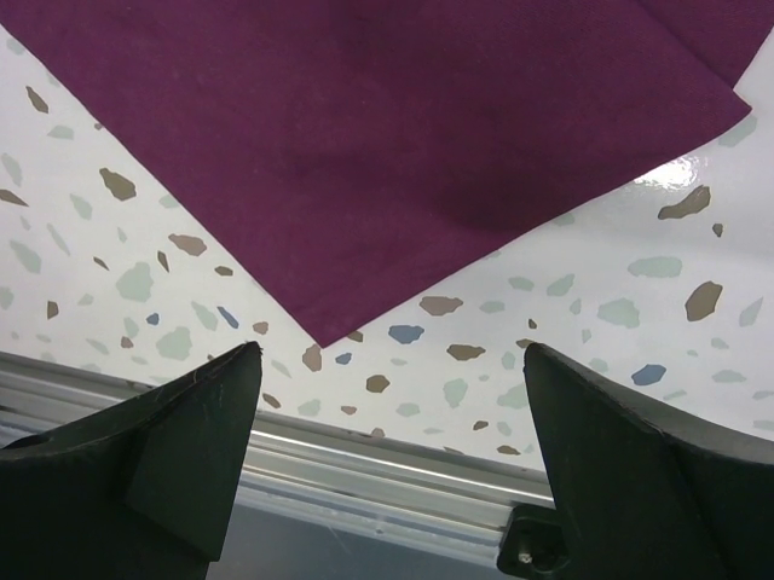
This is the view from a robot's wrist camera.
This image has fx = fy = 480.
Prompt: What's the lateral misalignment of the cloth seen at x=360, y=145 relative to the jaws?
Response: 1.4 centimetres to the left

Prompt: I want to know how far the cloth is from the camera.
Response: 19.8 centimetres

